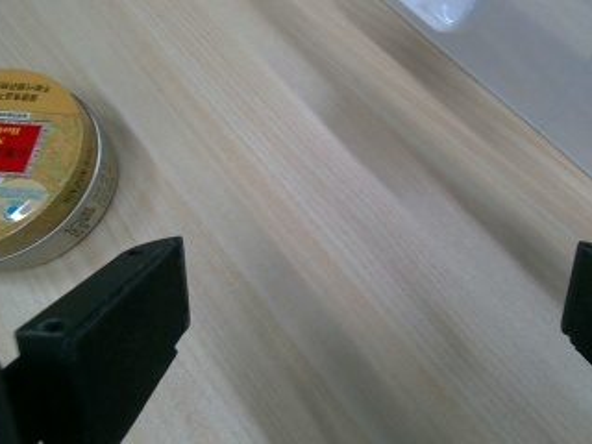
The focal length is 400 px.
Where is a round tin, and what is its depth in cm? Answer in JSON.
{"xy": [28, 154], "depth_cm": 13.1}
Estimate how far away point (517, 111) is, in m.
0.162
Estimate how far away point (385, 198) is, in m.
0.149
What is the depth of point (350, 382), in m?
0.127
